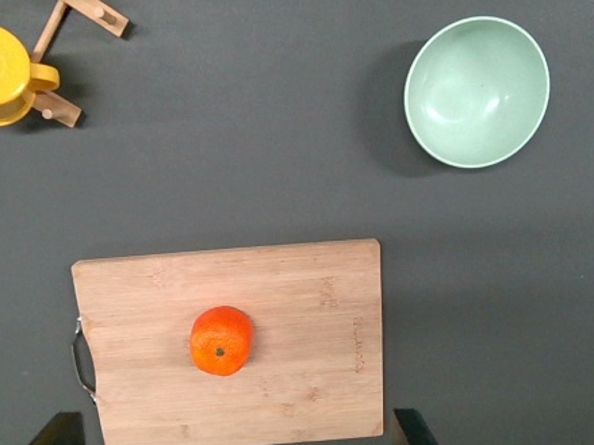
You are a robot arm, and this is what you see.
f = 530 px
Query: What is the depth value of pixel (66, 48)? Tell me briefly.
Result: The range from the camera to pixel (66, 48) is 51.5 cm.
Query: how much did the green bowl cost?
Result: i can't tell what the bowl cost just from a photo.
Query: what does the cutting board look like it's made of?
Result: it looks like it's made of light-coloured wood or bamboo.
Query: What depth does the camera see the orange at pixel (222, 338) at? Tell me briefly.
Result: The orange at pixel (222, 338) is at a depth of 51.7 cm.
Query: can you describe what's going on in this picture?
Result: it's a view from above of a dark grey surface with a wooden cutting board near the bottom and an orange citrus fruit sitting on it. a pale green bowl is at the upper right, and a yellow mug hangs on a wooden rack at the upper left. the dark tips of a gripper poke in at the bottom edge.
